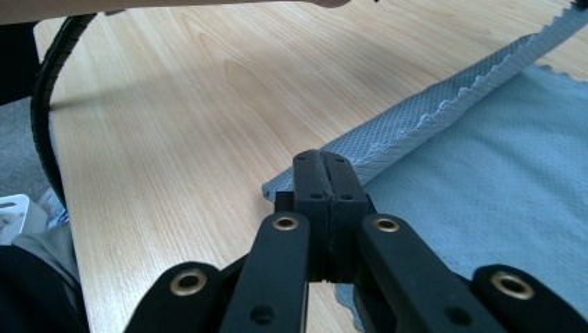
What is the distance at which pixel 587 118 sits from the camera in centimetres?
20.5

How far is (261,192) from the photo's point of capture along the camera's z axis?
6.88 inches

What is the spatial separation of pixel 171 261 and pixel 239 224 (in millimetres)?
38

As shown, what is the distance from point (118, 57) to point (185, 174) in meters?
0.162

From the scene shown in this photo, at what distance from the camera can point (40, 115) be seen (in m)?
0.217

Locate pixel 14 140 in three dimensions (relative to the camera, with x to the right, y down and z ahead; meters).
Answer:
(-0.946, -0.086, 1.016)

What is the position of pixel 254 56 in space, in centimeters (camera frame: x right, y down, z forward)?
(-3.4, -9.7, 26.5)

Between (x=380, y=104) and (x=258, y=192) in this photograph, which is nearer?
(x=258, y=192)

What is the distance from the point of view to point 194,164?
0.189 m

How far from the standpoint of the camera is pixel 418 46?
0.879 feet

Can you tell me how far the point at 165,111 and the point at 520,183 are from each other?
23.5 cm

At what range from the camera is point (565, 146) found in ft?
0.621

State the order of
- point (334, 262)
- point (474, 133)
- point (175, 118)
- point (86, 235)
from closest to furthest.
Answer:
point (334, 262)
point (86, 235)
point (474, 133)
point (175, 118)

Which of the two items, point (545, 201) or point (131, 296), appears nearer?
point (131, 296)

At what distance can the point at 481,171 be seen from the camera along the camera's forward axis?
17.8cm

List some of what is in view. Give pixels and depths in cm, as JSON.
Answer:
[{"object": "cloth", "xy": [499, 188], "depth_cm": 17.0}]

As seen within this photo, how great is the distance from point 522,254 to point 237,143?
16.8 centimetres

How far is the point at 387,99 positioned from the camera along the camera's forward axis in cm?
22.3
